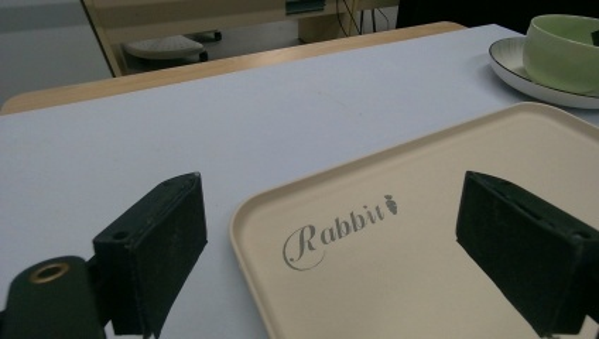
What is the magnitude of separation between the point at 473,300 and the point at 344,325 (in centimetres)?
8.4

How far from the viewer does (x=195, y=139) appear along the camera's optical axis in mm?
308

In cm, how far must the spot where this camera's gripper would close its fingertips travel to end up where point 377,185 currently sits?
15.8

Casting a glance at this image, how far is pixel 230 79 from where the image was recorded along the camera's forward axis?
401 millimetres

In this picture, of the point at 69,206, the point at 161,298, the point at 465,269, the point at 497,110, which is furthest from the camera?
the point at 497,110

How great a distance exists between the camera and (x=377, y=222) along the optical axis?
0.232 meters

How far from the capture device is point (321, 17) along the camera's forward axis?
175.4cm

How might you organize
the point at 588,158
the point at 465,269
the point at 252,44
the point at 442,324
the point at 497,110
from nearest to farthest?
the point at 442,324, the point at 465,269, the point at 588,158, the point at 497,110, the point at 252,44

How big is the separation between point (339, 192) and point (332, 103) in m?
0.145

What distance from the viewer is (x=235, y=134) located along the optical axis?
12.35 inches

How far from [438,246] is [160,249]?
0.658 ft

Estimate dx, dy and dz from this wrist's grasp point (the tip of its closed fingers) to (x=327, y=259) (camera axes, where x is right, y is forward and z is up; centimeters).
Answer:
(0.9, 9.6, -5.4)

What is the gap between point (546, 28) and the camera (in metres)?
0.399

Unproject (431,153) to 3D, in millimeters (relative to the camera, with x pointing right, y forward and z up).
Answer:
(126, 293, 16)

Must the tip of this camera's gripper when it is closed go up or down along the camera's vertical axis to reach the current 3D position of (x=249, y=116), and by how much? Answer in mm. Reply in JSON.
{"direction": "up", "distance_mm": 66}

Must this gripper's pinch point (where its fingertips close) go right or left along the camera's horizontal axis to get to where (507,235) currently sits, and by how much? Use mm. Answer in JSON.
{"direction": "right", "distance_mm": 42}

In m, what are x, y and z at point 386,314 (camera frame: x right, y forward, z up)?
(0.052, 0.183, -0.087)

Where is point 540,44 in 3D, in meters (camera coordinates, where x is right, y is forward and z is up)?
(0.281, 0.355, 0.146)

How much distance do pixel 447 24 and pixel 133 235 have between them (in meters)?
0.737

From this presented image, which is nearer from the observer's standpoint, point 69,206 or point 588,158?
point 69,206

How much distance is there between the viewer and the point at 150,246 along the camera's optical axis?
2.64 inches

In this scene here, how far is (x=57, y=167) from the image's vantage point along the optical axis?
274mm

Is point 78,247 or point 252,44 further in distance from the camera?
point 252,44

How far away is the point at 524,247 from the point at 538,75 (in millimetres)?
405

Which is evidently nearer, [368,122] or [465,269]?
[465,269]

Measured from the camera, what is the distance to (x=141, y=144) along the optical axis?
30.0 centimetres

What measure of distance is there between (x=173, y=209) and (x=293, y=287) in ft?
0.451
